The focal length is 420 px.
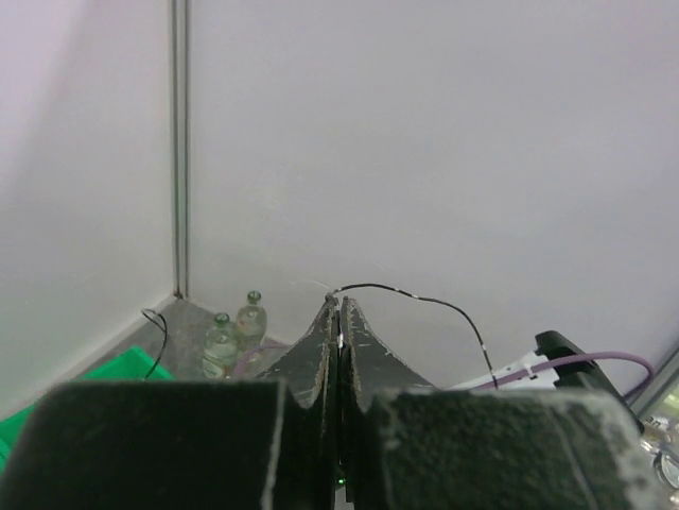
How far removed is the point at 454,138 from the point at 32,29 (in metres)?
0.62

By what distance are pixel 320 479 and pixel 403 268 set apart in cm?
77.3

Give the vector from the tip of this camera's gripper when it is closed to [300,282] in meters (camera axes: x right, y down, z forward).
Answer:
(-0.100, 0.039, 0.788)

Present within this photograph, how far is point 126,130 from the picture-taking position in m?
0.75

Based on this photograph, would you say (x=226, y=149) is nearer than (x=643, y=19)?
No

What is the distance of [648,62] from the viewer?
21.98 inches

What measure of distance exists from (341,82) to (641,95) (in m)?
0.45

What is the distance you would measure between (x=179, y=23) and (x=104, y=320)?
608 millimetres

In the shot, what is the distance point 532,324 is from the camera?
78.5 centimetres

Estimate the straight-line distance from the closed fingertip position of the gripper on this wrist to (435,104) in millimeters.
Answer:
609

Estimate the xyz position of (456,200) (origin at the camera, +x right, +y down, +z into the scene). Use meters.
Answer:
(0.195, -0.098, 0.732)

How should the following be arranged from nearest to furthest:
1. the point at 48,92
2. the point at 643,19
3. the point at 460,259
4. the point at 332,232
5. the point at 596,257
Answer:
the point at 643,19
the point at 48,92
the point at 596,257
the point at 460,259
the point at 332,232

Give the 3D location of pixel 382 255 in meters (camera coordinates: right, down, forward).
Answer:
(0.073, -0.001, 0.834)

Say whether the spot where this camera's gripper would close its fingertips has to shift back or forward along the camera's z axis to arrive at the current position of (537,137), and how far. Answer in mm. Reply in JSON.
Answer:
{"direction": "forward", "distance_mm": 494}

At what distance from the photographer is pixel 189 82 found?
0.82m

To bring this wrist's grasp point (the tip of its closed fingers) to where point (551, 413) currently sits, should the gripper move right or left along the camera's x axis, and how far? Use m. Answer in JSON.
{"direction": "right", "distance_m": 0.018}

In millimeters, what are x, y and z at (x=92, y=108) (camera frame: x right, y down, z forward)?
(-415, -241, 675)

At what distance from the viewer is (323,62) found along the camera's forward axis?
71.2 centimetres

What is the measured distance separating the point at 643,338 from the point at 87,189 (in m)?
1.01

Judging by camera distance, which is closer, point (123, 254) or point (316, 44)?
point (316, 44)

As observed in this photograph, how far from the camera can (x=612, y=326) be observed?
733 mm

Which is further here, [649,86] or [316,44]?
[316,44]

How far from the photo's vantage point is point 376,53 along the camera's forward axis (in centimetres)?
67.6

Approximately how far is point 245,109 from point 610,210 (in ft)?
2.18

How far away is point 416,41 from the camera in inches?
25.52

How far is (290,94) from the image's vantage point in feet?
2.48

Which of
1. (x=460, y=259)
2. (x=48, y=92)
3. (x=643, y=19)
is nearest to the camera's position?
(x=643, y=19)
